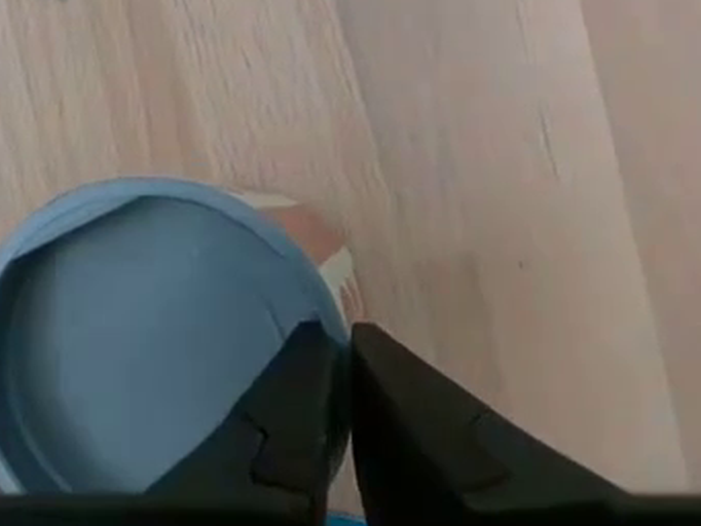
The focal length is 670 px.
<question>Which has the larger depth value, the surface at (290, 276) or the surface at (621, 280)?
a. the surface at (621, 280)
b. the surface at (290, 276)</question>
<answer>a</answer>
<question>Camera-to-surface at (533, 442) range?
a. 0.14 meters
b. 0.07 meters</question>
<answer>b</answer>
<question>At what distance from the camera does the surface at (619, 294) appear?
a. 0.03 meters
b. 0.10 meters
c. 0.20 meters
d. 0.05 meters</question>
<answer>c</answer>
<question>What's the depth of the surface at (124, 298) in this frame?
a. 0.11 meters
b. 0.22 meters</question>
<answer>a</answer>
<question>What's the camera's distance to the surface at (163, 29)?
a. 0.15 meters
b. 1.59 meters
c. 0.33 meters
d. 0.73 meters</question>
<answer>a</answer>
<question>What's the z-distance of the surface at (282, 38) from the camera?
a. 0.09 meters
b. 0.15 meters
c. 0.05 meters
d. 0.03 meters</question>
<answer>b</answer>
